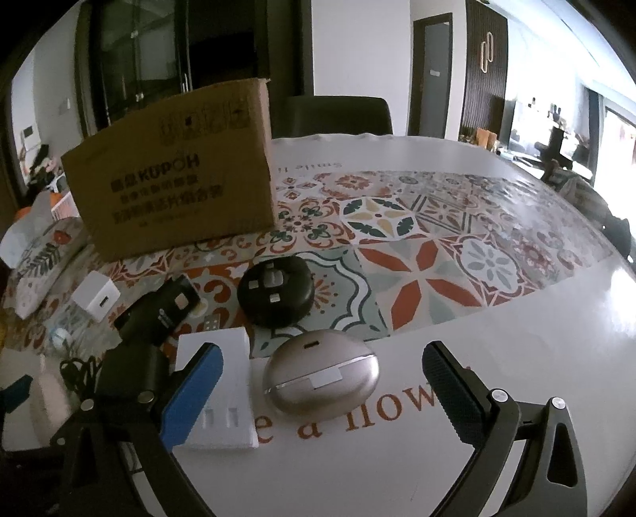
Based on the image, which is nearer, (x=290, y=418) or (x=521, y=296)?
(x=290, y=418)

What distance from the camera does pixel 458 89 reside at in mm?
1789

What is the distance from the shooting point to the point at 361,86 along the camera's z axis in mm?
1115

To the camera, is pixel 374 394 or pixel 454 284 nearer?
pixel 374 394

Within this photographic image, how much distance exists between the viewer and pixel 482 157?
0.520 m

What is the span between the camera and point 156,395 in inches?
2.46

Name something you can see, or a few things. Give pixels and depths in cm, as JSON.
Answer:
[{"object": "white multi-port charger", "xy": [221, 390], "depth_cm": 11.5}, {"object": "silver oval case", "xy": [322, 378], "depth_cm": 10.9}]

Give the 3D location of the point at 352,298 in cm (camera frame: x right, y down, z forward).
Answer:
(2.3, 1.8, 18.3)

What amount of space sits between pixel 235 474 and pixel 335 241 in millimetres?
207

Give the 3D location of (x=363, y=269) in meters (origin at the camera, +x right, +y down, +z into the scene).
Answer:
(0.035, -0.003, 0.204)

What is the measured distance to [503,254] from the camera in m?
0.218

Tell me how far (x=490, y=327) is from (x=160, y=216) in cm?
31.0

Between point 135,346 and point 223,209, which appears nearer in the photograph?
point 135,346

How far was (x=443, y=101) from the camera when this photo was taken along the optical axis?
2.142 m

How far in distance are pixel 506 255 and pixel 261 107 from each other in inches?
11.26

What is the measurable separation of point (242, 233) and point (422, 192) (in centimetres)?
25.1

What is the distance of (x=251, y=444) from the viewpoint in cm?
9.5

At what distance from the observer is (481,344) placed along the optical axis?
0.479 ft
